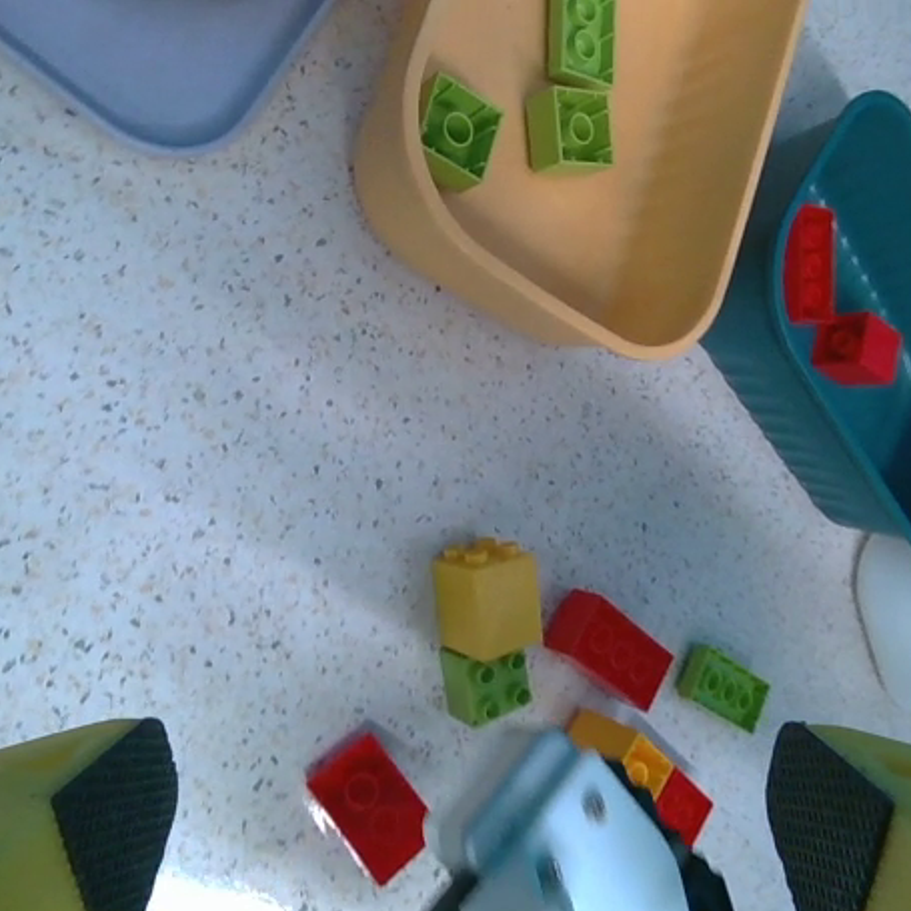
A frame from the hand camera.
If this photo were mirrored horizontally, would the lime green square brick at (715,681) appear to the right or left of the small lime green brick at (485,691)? left
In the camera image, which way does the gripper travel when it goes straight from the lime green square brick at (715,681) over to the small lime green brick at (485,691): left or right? left
